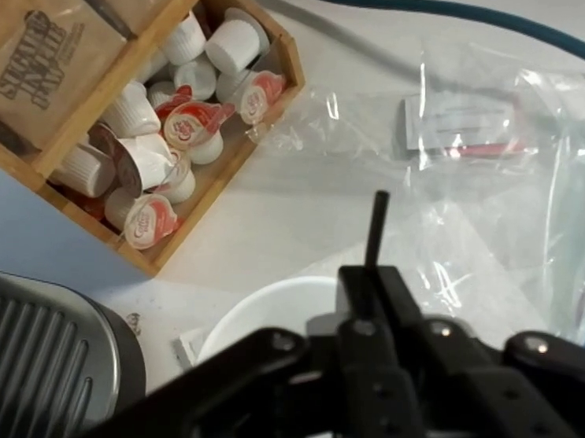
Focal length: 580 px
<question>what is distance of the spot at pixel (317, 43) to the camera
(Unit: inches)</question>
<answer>About 16.3in from the camera.</answer>
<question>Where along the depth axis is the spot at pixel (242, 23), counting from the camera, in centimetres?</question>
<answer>Its depth is about 35.6cm.</answer>
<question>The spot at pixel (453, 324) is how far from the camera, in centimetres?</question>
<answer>The spot at pixel (453, 324) sits about 13.1cm away.</answer>
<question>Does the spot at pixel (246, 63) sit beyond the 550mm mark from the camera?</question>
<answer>No.</answer>
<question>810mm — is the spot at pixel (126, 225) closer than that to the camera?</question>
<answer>Yes.</answer>
